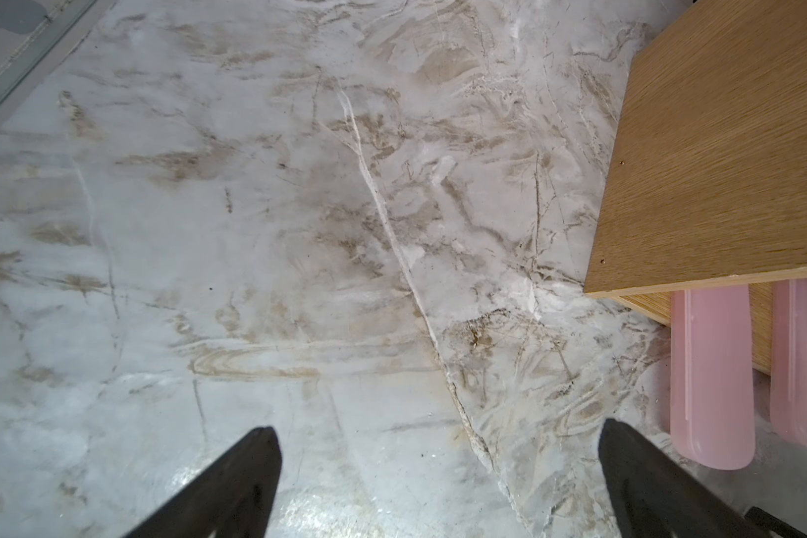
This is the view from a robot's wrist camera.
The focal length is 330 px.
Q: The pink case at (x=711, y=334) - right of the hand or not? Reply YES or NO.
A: YES.
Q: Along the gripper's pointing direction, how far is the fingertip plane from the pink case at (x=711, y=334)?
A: 6.1in.
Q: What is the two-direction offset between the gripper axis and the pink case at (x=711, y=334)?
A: 8.9in right / 3.7in down.
